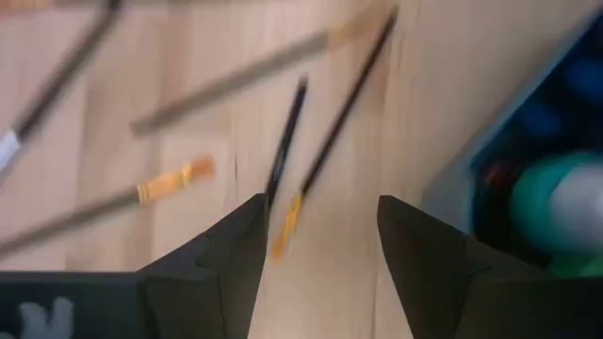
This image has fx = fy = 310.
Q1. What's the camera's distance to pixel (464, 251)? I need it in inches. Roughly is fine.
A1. 3

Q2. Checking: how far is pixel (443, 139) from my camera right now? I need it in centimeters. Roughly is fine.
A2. 18

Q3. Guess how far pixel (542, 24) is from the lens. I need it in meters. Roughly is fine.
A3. 0.19

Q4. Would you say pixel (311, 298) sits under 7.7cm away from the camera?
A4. no

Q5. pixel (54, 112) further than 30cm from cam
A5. no

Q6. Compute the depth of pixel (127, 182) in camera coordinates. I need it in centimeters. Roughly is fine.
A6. 18

